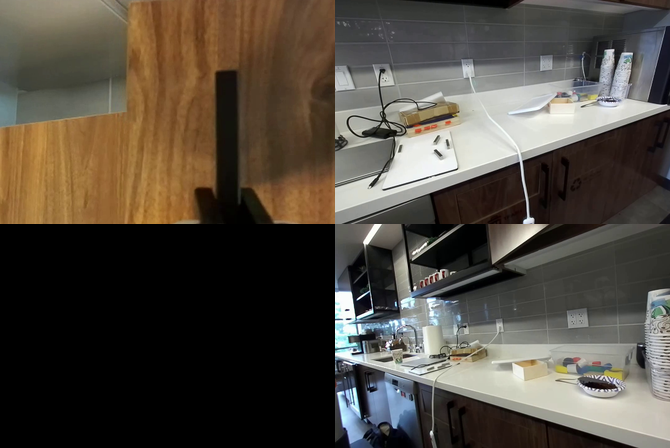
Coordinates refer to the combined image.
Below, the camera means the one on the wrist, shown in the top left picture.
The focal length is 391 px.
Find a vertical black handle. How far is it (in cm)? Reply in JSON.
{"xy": [226, 124], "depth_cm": 15.0}
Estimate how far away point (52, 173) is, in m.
0.465
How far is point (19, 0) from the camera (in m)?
0.525
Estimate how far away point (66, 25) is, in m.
0.591
